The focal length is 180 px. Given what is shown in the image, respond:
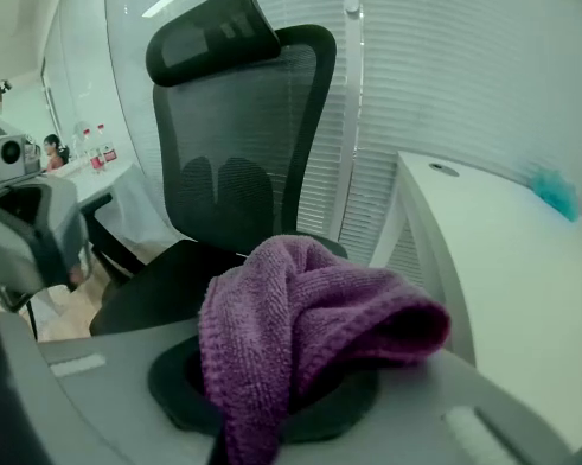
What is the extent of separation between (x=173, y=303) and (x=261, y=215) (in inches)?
12.20

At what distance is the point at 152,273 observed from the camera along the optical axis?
0.428 meters

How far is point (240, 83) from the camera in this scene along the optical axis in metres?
0.300

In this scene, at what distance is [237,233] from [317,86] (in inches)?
15.12

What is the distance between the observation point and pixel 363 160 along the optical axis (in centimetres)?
46.4

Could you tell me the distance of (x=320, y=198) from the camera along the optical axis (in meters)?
0.578

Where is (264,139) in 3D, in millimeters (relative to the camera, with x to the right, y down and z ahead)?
(-53, -196, 346)

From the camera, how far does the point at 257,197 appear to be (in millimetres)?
407

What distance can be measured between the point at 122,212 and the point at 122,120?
58.8 centimetres

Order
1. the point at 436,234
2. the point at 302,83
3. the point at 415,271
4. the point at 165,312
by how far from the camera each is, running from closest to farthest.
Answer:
the point at 436,234 → the point at 302,83 → the point at 165,312 → the point at 415,271

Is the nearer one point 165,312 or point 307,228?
point 165,312

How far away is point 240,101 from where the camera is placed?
0.320 m

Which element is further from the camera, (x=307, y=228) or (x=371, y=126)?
(x=307, y=228)

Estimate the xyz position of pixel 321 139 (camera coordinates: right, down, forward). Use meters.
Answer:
(0.090, -0.258, 0.462)

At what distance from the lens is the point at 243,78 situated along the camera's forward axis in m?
0.294

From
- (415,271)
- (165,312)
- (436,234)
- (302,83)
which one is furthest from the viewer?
(415,271)

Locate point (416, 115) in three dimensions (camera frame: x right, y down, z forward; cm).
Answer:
(31.6, -27.8, 34.6)

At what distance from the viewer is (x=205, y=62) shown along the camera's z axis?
0.866 feet

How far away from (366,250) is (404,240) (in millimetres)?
162

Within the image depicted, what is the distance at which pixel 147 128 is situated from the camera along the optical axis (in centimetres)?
62.7

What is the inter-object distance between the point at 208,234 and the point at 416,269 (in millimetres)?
681

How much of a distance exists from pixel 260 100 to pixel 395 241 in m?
0.482

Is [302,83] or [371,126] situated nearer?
[302,83]
